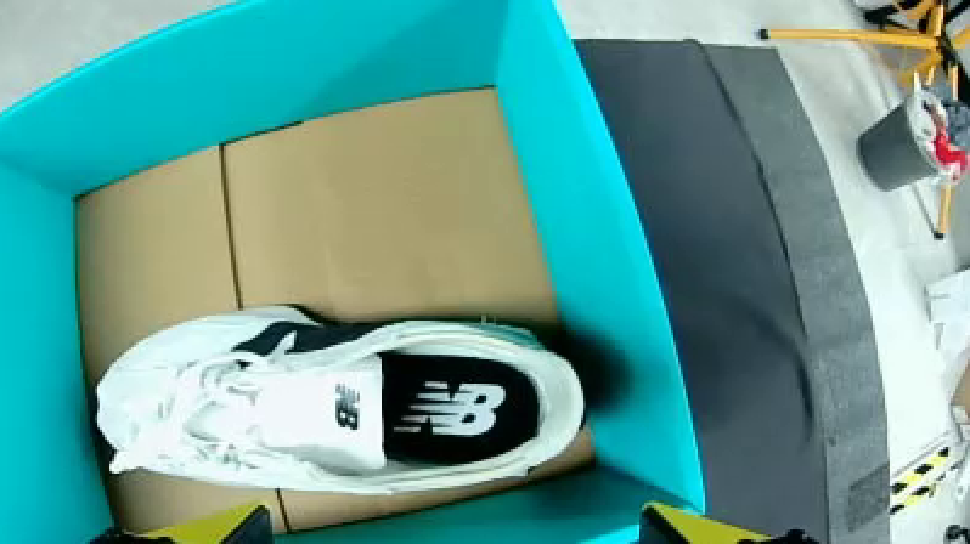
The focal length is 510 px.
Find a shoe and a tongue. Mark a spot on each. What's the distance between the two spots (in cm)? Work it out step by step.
Shoe: pixel (271, 397), depth ≈ 23.2 cm
Tongue: pixel (319, 418), depth ≈ 22.9 cm
Difference across the image ≈ 2.7 cm
Depth difference = 23.2 - 22.9 = 0.3 cm
Distance = sqrt(difference across the image^2 + depth difference^2) = sqrt(2.7^2 + 0.3^2) = 2.7 cm
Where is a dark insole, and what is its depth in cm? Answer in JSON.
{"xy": [455, 409], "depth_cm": 27.9}
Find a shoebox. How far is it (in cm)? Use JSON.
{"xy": [375, 142], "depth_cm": 34.2}
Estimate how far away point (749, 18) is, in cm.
129.1
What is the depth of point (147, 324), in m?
0.32
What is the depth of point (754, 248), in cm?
35.6
